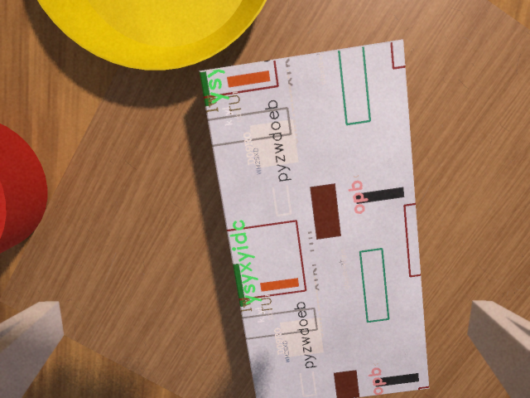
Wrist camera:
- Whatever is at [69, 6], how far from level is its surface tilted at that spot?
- Approximately 63 deg.
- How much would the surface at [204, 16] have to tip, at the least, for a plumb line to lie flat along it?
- Approximately 90 deg.
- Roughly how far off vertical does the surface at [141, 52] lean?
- Approximately 27 deg.
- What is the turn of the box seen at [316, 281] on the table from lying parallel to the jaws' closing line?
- Approximately 82 deg.
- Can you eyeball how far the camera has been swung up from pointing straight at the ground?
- Approximately 12 deg.
